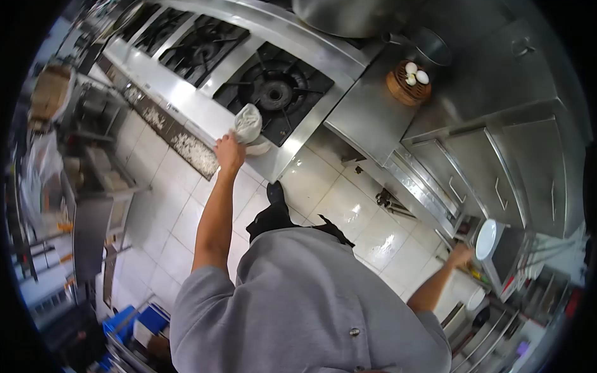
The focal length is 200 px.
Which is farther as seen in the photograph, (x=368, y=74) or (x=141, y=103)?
(x=141, y=103)

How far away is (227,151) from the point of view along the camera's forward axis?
1.609ft

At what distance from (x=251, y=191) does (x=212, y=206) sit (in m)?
0.95

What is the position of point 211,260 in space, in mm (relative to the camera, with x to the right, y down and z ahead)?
(-168, 142, 330)

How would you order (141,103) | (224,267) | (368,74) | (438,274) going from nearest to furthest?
(224,267)
(438,274)
(368,74)
(141,103)

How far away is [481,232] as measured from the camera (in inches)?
20.42

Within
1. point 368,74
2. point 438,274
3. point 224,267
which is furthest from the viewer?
point 368,74

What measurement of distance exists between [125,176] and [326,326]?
1829 millimetres

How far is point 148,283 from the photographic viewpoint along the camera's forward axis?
1.32 metres

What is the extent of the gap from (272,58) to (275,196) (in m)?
0.90

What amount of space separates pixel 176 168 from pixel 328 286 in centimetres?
146.4

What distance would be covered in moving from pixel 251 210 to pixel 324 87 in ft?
3.23

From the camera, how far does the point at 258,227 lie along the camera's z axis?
606 millimetres

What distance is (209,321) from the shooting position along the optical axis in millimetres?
163

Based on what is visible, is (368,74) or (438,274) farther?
(368,74)

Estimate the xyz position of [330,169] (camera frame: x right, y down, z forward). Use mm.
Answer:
(223, -118, 1343)

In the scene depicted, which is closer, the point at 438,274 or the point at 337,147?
the point at 438,274

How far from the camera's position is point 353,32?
468 mm

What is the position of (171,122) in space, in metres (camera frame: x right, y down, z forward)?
(-1.060, -0.535, 1.310)

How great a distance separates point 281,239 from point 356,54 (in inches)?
23.49

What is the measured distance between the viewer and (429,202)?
0.60m

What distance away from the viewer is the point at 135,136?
122.9cm

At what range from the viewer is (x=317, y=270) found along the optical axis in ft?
0.95
